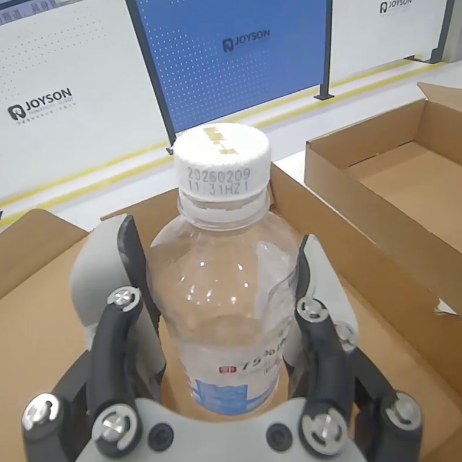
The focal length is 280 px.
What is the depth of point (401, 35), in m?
2.475
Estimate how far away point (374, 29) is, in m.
2.341
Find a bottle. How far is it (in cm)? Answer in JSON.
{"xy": [221, 267], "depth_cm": 10.3}
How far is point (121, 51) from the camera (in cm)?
177.3
